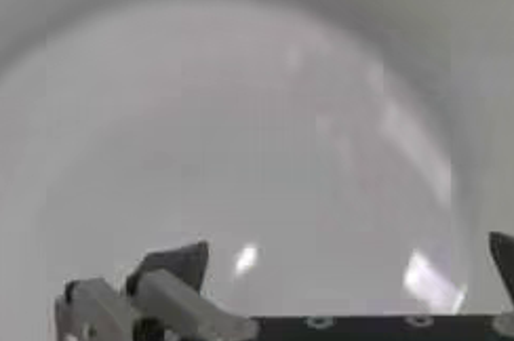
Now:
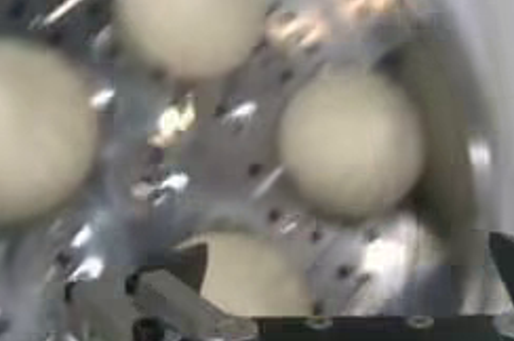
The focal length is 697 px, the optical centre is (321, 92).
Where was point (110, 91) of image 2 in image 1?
out of view
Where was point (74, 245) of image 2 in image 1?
out of view
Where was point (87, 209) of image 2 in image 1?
out of view
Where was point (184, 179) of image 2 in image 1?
out of view
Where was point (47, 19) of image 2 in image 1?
out of view
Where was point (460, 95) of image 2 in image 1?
out of view
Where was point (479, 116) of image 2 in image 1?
out of view
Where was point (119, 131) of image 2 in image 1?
out of view
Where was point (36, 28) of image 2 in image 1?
out of view
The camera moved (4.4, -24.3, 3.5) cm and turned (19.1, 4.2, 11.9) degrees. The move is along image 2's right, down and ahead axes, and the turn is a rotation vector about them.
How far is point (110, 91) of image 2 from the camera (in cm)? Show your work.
In image 1: out of view, so can't triangulate
Depth by eye ≈ 32.9 cm
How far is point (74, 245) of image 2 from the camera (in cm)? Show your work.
In image 1: out of view, so can't triangulate
Depth by eye ≈ 29.9 cm
